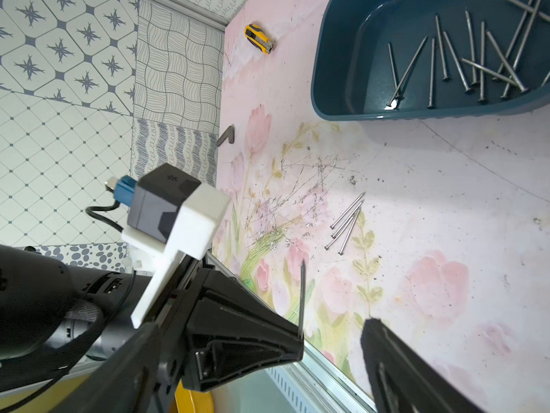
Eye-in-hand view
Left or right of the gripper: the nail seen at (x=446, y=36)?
Right, judging by the image.
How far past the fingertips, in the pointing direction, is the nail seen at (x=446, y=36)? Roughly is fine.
0.23 metres from the fingertips.
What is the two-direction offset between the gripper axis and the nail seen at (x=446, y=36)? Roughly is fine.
The gripper should go 0.20 metres to the right and 0.12 metres up.
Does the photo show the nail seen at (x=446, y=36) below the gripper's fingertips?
No.
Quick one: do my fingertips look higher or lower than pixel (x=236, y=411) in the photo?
The fingertips are higher in the photo.
